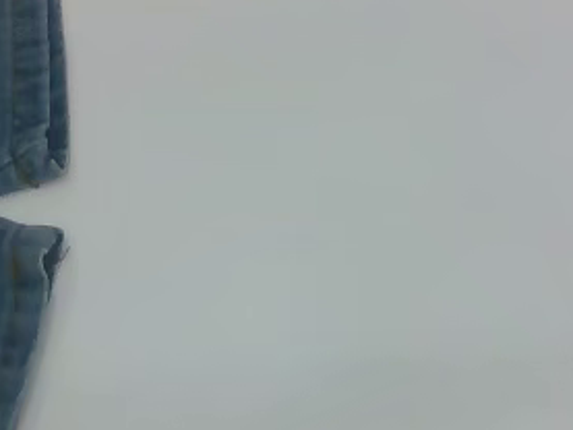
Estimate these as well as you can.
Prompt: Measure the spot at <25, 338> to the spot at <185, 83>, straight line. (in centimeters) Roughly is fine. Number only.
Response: 14

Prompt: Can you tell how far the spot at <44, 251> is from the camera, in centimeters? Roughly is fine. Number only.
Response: 49

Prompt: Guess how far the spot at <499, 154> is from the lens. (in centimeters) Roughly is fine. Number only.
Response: 52

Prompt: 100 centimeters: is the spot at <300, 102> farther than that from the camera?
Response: no

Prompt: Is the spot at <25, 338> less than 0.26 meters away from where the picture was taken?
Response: no

